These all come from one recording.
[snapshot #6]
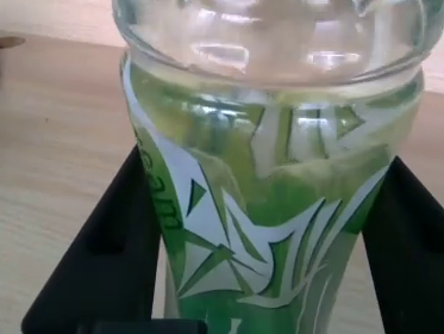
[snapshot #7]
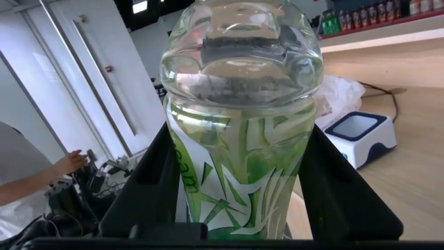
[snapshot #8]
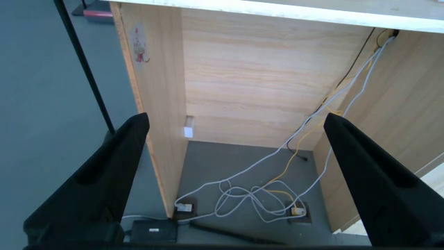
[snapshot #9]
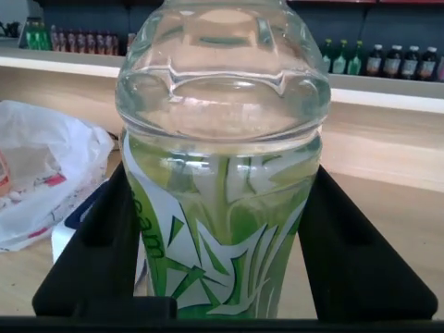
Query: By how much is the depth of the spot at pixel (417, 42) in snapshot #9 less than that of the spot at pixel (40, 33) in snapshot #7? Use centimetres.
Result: 106.0 centimetres
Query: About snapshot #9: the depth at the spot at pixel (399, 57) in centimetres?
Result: 167.9 centimetres
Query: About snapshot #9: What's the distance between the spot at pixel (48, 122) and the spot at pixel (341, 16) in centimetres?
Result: 180.8 centimetres
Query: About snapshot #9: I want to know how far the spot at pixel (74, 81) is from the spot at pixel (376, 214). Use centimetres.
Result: 67.7 centimetres
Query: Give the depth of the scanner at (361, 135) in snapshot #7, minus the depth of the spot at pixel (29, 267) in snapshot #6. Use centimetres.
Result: 19.4 centimetres
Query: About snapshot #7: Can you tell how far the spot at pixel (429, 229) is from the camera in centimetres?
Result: 30.4 centimetres
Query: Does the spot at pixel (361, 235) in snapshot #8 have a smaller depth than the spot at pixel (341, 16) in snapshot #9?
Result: Yes
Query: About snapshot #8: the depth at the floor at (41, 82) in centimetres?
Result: 151.8 centimetres
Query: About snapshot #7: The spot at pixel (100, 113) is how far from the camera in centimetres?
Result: 317.8 centimetres
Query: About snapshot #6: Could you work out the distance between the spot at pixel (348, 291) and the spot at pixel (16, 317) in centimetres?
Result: 18.4 centimetres
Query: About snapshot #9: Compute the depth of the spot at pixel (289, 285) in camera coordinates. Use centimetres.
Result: 35.4 centimetres
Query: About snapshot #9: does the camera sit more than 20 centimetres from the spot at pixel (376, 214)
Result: Yes
